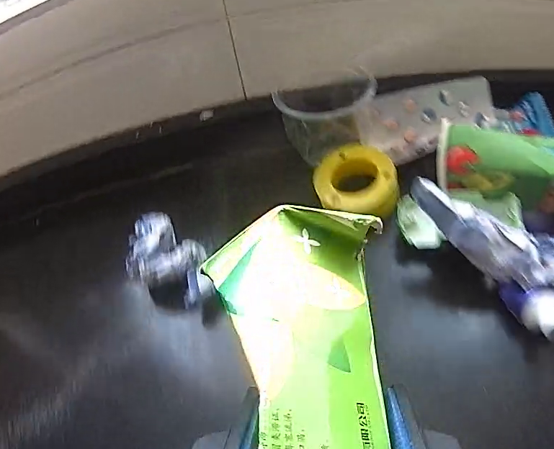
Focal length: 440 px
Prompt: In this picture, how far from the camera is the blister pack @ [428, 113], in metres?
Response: 0.329 m

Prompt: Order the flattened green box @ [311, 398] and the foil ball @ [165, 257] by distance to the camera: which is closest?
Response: the flattened green box

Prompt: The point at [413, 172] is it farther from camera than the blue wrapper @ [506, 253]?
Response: yep

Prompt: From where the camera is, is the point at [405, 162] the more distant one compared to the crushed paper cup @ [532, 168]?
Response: yep

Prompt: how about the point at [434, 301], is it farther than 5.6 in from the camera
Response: yep

